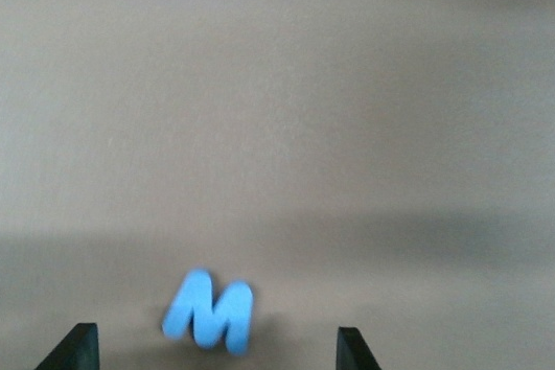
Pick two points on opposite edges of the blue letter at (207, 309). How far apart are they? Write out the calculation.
Actual span: about 3.6 cm
Edge pixels: (173, 300), (250, 322)
Apparent span = sqrt((250 - 173)^2 + (322 - 300)^2) = 80 px
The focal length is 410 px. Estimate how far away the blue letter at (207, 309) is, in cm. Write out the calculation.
Distance = focal length * actual span / apparent span = 410 * 3.6 / 80 = 18.4 cm
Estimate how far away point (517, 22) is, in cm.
20.3
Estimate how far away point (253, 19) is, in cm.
18.9
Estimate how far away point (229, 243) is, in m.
0.189
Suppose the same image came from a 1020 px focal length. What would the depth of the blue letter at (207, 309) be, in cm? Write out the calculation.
Distance = focal length * actual span / apparent span = 1020 * 3.6 / 80 = 45.9 cm
